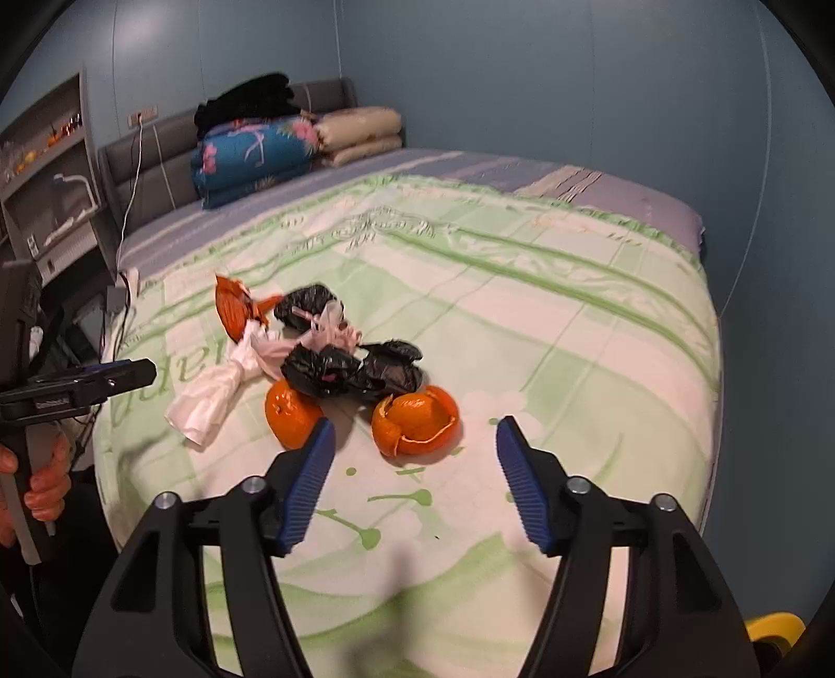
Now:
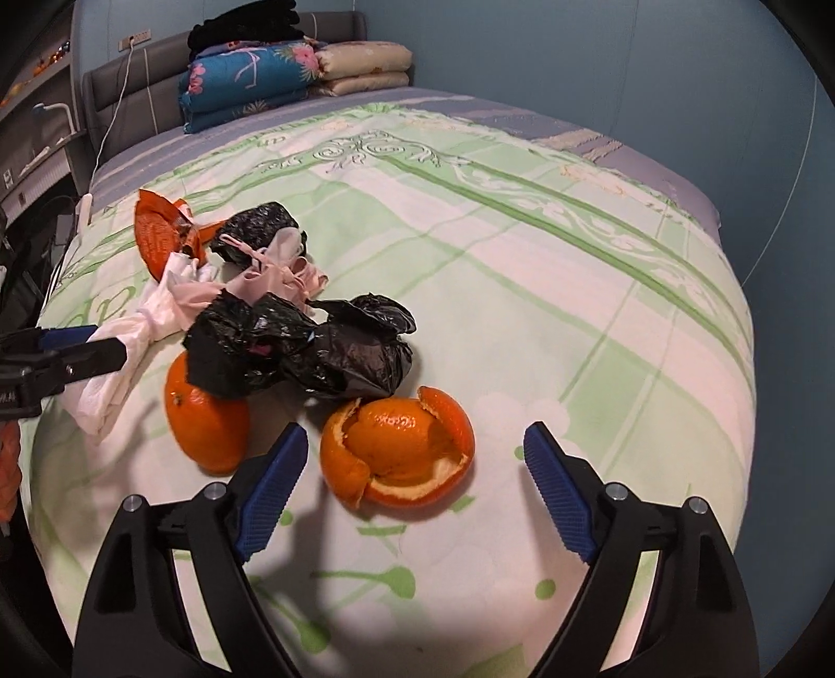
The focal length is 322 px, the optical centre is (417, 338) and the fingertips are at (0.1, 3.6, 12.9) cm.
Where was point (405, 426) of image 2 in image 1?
[418, 405]
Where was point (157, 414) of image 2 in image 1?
[254, 428]
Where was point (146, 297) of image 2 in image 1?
[230, 352]
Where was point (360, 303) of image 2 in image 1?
[387, 344]
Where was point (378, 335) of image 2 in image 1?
[400, 360]
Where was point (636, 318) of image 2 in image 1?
[580, 330]
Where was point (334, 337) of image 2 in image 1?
[375, 363]
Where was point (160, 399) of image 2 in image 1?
[254, 418]
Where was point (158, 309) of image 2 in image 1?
[245, 359]
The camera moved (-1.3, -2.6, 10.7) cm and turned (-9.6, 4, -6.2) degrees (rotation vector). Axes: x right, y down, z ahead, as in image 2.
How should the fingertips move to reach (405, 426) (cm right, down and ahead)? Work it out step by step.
Match in image 1: (418, 405)
Lens distortion: small
Corrected for the turn = (418, 405) rotated by (9.6, -4, 6.2) degrees = (391, 349)
Disparity in y = 349 − 426 = -77 px
Pixels from centre = 349 − 338 = 11 px
Depth = (focal length × move down − pixels from centre × move ahead) ÷ disparity = (322 × (-2.6) − 11 × 10.7) ÷ (-77) = (-837.2 − 117.7) ÷ (-77) = -954.9 ÷ (-77) = 12.4 cm
Right of the camera = (x − centre x) × depth ÷ focal length = (405 − 417) × 12.4 ÷ 322 = -0.5 cm
Down from the camera = (y − centre y) × depth ÷ focal length = (426 − 338) × 12.4 ÷ 322 = 3.4 cm
From the fingertips = (right, down, depth) − fingertips = (-0.5, 3.4, 12.4) − (0.1, 3.6, 12.9) = (-0.6, -0.2, -0.5) cm
If I closed now, would that point be between the fingertips? yes
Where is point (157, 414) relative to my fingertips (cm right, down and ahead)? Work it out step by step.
Match in image 1: (254, 428)
Lens distortion: too large to triangulate
Depth ≈ 14.0 cm
Right of the camera ≈ -15.4 cm
Down from the camera ≈ 4.5 cm
From the fingertips = (right, down, depth) − fingertips = (-15.4, 4.5, 14.0) − (0.1, 3.6, 12.9) = (-15.5, 0.9, 1.1) cm
If I closed now, would that point be between the fingertips? no
